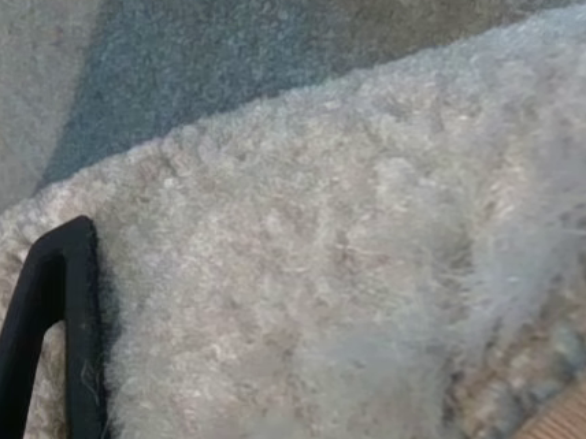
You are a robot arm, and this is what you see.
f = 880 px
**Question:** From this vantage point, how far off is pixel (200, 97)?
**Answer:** I'd say 0.300 m.

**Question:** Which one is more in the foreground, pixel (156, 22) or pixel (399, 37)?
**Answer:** Pixel (399, 37) is closer to the camera.

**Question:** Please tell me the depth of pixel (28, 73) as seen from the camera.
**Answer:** I'd say 0.347 m.

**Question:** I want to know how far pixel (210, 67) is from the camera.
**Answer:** I'd say 0.291 m.

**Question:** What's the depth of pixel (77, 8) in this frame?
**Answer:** 0.312 m or so.

